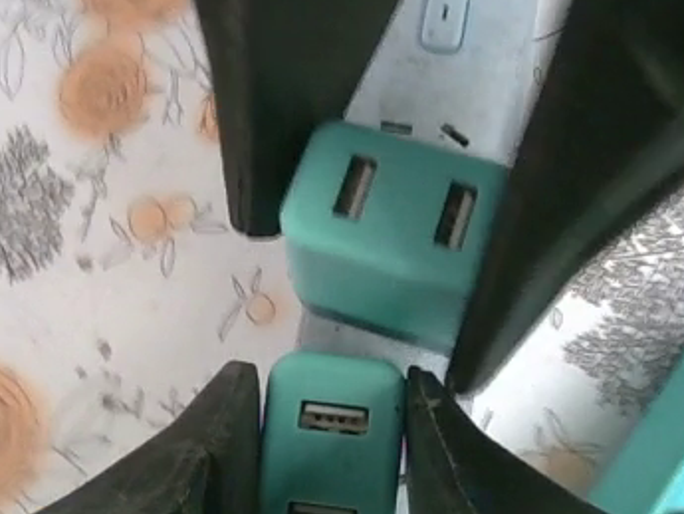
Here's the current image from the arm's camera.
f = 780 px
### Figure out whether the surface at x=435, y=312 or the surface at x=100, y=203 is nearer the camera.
the surface at x=435, y=312

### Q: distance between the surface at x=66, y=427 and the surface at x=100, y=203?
65 mm

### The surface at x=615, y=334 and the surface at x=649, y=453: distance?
40 mm

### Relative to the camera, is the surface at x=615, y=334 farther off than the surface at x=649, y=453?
yep

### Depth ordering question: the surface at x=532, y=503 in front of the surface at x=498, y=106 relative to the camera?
yep

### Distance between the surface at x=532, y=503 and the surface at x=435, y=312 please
49 mm

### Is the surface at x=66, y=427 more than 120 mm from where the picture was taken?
yep

